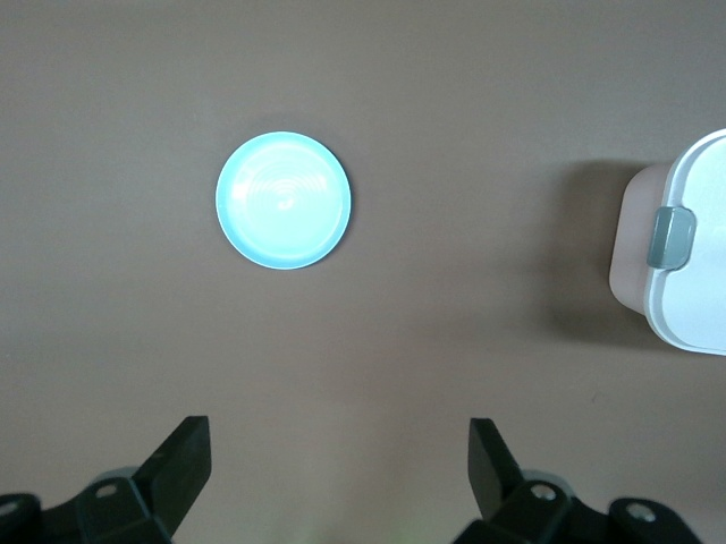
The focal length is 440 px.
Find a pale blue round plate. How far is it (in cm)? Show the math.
Location: (284, 189)
Edge pixels: (283, 132), (283, 269)
Apparent span = 269 - 132 = 137 px
Physical span ≈ 18.5 cm
Distance = focal length · physical span / apparent span = 440 · 18.5 / 137 = 59.4 cm
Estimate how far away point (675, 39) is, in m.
0.571
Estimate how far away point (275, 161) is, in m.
0.600
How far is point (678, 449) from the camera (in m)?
0.650
